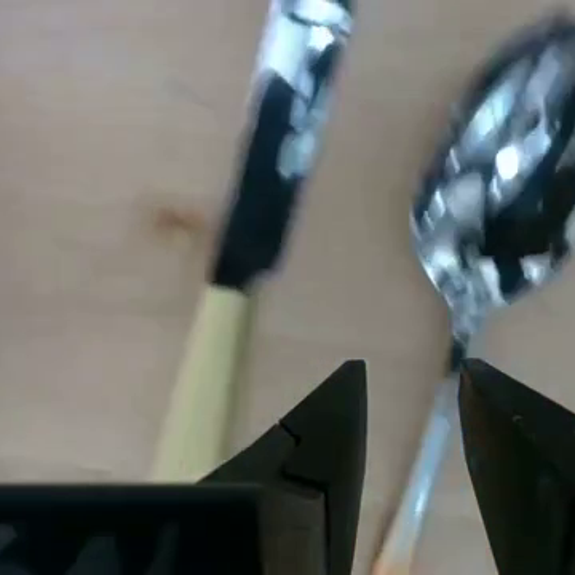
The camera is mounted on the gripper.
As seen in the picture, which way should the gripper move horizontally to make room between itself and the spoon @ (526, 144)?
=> Left.
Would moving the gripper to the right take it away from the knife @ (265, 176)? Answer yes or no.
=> Yes.
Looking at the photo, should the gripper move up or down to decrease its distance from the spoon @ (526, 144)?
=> Up.
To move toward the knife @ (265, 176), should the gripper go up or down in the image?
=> Up.
